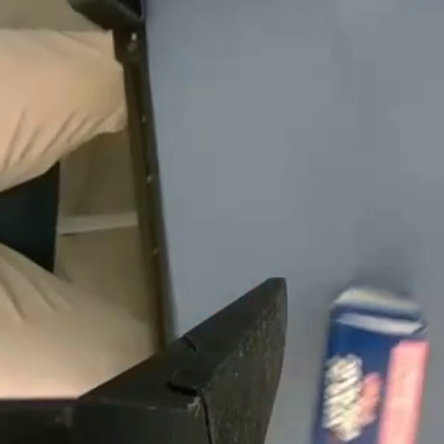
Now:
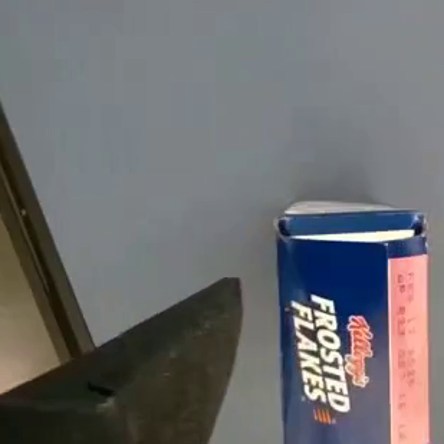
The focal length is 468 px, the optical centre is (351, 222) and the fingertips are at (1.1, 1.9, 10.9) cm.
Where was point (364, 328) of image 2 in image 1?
[375, 384]
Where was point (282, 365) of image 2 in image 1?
[316, 401]
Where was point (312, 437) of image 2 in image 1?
out of view
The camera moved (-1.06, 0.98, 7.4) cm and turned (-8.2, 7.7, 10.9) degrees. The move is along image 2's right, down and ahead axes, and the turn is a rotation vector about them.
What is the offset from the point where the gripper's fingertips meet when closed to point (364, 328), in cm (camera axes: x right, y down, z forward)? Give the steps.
Match in image 1: (375, 384)
Lens distortion: small
With the camera's turn undone = (375, 384) rotated by (8.2, -7.7, -10.9) degrees = (335, 311)
Parallax in x = 335 - 364 = -29 px
Pixels from centre = 335 - 351 = -16 px
Depth = (focal length * move right - pixels from centre * move ahead) / parallax = (468 * (-1.06) - (-16) * 7.4) / (-29) = (-496.08 - (-118.4)) / (-29) = -377.68 / (-29) = 13.0 cm
Right of the camera = (x - centre x) * depth / focal length = (364 - 351) * 13.0 / 468 = 0.4 cm
Down from the camera = (y - centre y) * depth / focal length = (328 - 222) * 13.0 / 468 = 2.9 cm
Offset = (right, down, depth) - fingertips = (0.4, 2.9, 13.0) - (1.1, 1.9, 10.9) = (-0.7, 1.0, 2.1) cm
Between the fingers? no
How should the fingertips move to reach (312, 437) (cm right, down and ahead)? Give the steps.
Match in image 1: out of view, so can't triangulate
Estimated depth ≈ 13.3 cm
Right of the camera = (x - centre x) * depth / focal length = (312 - 351) * 13.3 / 468 = -1.1 cm
Down from the camera = (y - centre y) * depth / focal length = (437 - 222) * 13.3 / 468 = 6.1 cm
Offset = (right, down, depth) - fingertips = (-1.1, 6.1, 13.3) - (1.1, 1.9, 10.9) = (-2.2, 4.2, 2.4) cm
Between the fingers? no
